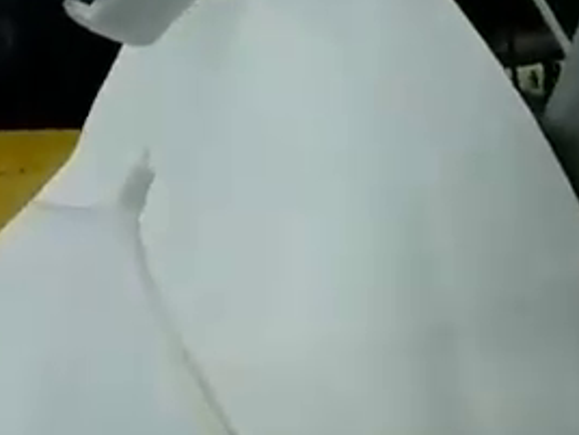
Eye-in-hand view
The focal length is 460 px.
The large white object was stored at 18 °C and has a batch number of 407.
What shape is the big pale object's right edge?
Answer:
It is a smooth, gently bowed curve sloping down to the right.
In this picture, how far from the camera is the spot at 178,219? Round it.
Answer:
The depth is 33 cm.
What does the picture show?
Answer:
A close view of a large, smooth white object with a creased line or seam on its left side, against a dark background with some yellow at the left.
Work out which of the spot at 104,234 and the spot at 392,232 is closer to the camera.
Answer:
The spot at 392,232 is nearer.
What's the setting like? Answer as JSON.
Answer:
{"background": "mostly dark", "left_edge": "a patch of yellow"}
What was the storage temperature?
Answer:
18 °C
